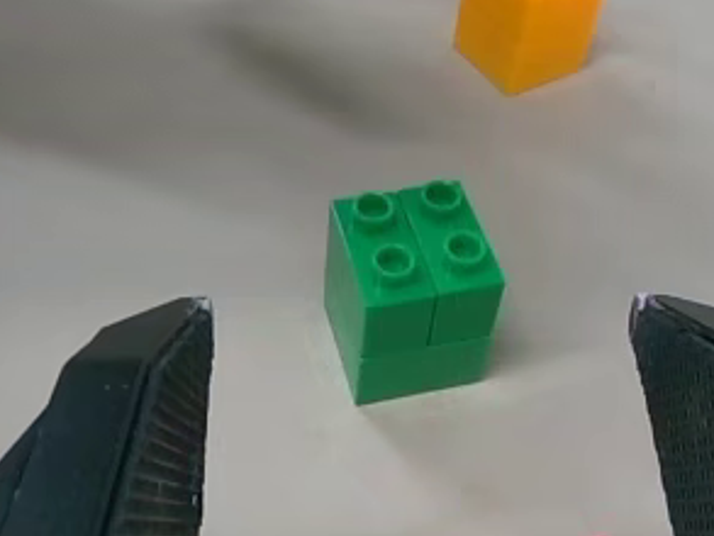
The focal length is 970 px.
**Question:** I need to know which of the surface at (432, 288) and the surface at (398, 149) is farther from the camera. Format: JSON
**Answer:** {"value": "surface at (398, 149)"}

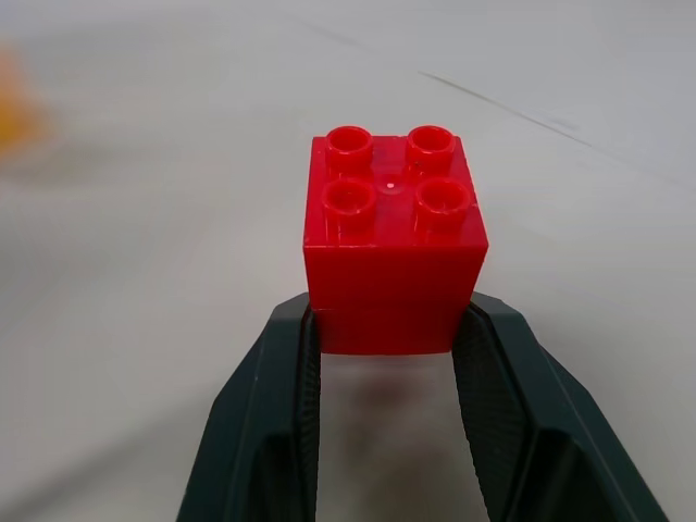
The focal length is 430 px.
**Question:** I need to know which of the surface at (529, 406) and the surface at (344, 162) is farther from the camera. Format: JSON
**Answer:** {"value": "surface at (344, 162)"}

